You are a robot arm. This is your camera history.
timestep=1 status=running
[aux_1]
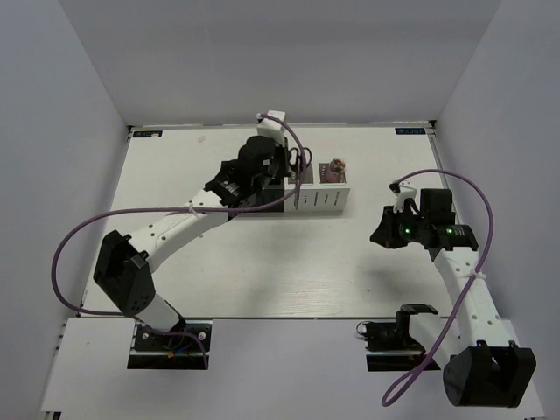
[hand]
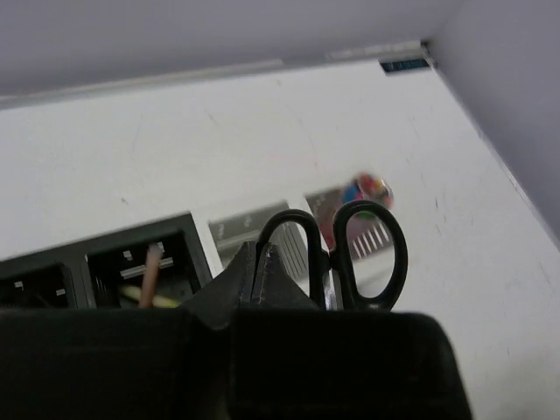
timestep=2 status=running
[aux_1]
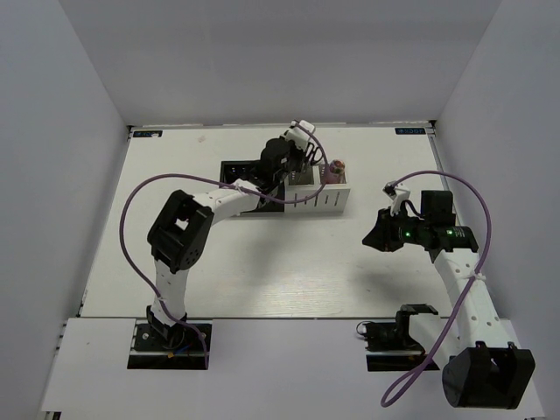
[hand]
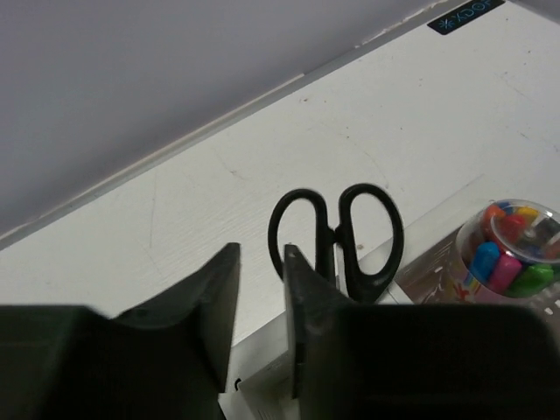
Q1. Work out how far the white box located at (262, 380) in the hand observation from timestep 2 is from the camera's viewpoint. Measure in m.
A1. ~0.171 m

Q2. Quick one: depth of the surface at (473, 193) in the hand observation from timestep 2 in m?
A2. ~0.193 m

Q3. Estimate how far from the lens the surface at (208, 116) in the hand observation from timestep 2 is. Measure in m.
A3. ~0.434 m

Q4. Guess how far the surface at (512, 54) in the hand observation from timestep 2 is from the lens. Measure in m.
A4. ~0.412 m

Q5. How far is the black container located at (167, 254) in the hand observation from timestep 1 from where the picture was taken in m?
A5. ~0.313 m

